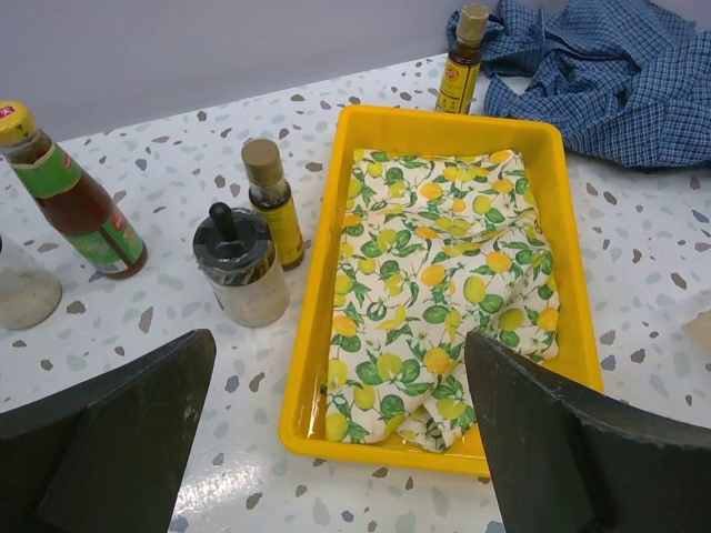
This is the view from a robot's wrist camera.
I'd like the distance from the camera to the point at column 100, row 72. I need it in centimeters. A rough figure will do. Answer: 52
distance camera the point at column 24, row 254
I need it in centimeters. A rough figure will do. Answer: 39
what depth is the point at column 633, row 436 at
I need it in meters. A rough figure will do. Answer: 0.06
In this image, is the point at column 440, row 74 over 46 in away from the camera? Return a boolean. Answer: false
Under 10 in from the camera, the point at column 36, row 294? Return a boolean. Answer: false
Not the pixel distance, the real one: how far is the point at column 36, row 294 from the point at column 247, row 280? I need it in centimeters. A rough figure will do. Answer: 23
